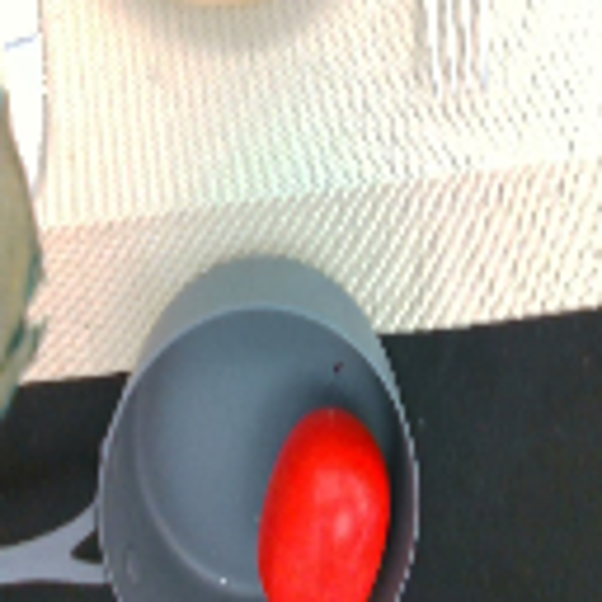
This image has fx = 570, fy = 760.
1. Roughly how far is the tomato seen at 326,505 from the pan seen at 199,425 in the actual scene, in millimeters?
roughly 58 millimeters
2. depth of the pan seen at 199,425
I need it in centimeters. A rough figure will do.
roughly 23 centimeters
